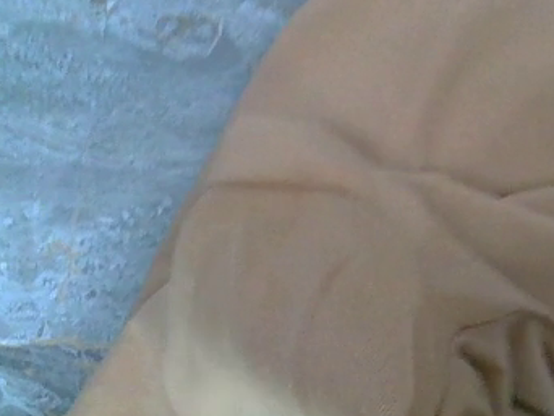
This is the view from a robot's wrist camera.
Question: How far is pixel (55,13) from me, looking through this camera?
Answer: Approx. 8.9 in.

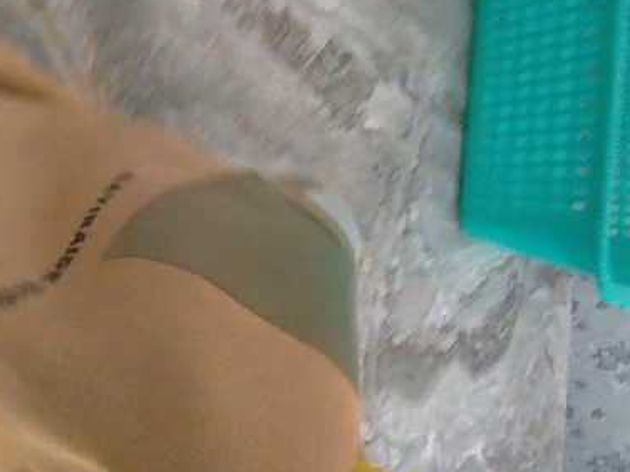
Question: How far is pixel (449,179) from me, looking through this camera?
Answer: Approx. 18.2 in.

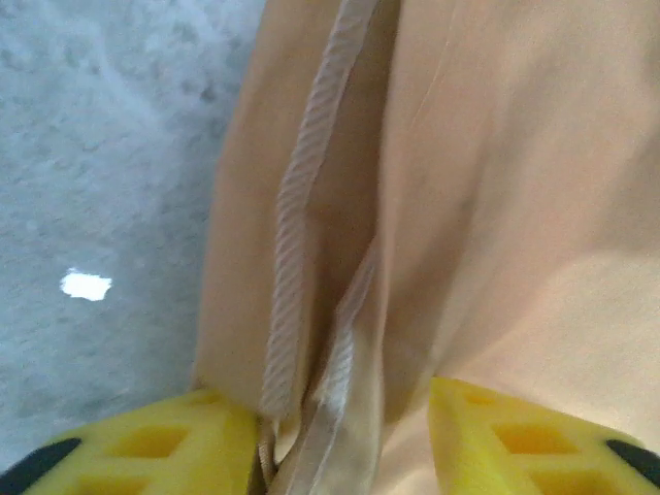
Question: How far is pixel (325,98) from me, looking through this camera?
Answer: Approx. 2.8 in.

